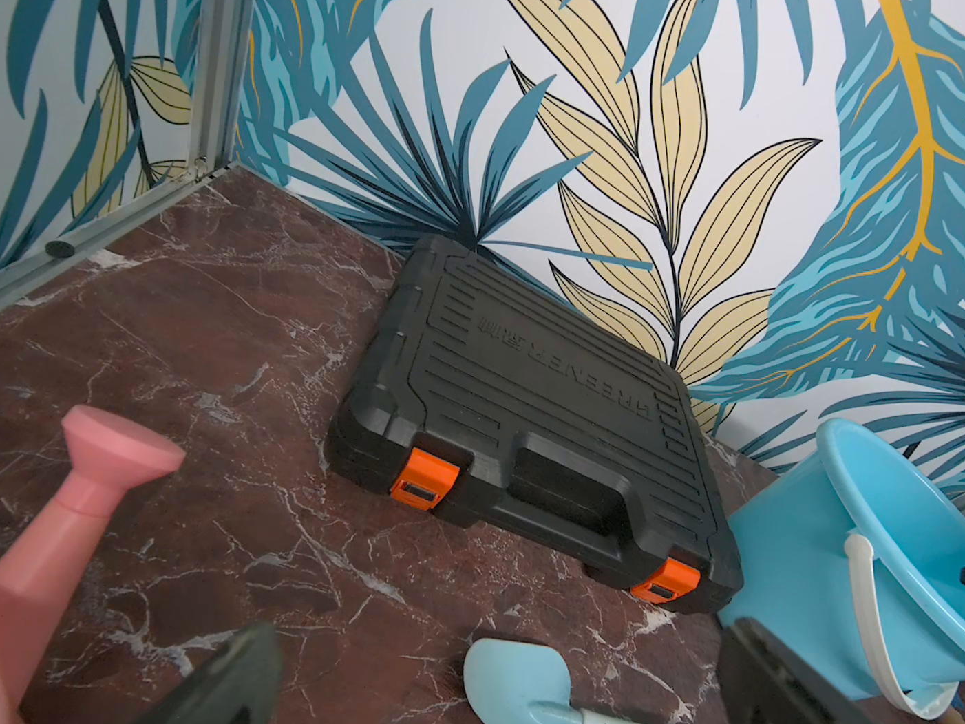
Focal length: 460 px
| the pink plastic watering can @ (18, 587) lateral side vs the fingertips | left |
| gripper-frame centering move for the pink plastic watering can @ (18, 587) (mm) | 171 to the left, then 49 down |
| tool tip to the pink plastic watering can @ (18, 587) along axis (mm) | 53 |
